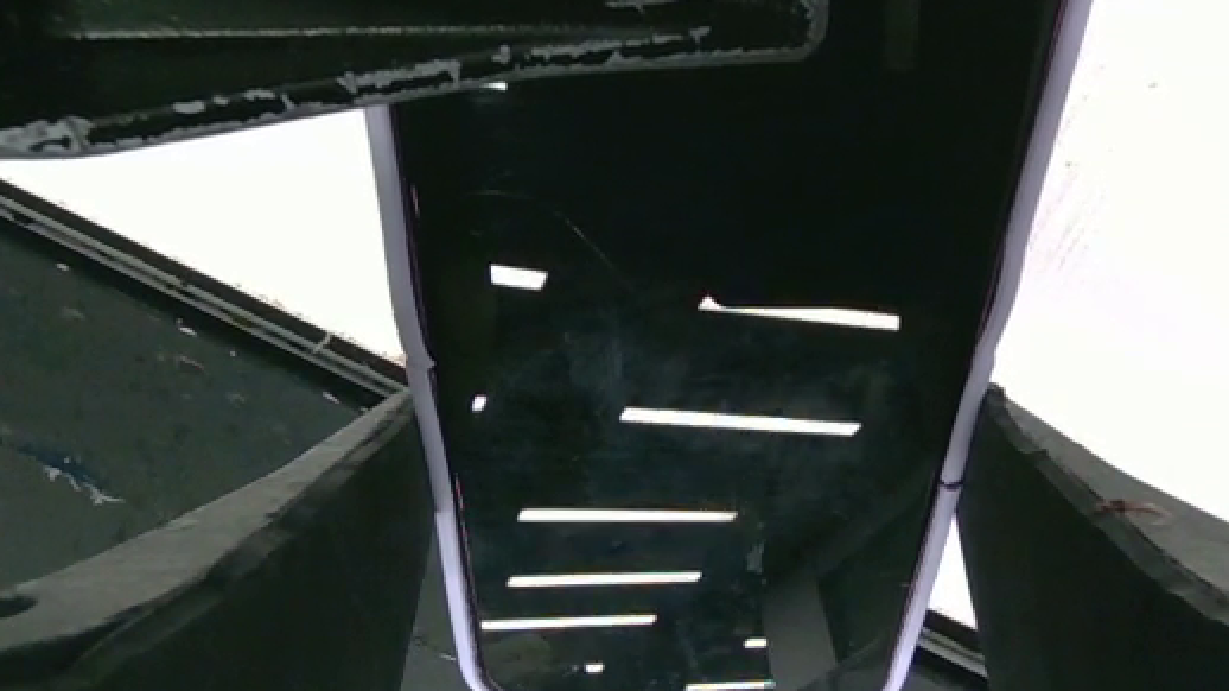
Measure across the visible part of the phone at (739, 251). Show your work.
Actual span ≈ 7.9 cm
Edge pixels: (376, 158), (1004, 319)
Span in the image = √((1004 − 376)² + (319 − 158)²) = 648 px
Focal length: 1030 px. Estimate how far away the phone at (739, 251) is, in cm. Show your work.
Distance from the camera = focal length × actual span / span in the image = 1030 × 7.9 / 648 = 12.6 cm
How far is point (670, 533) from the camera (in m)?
0.14
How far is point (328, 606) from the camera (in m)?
0.10
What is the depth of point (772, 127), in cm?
11.9
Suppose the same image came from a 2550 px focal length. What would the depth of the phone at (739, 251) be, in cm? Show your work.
Distance from the camera = focal length × actual span / span in the image = 2550 × 7.9 / 648 = 31.1 cm
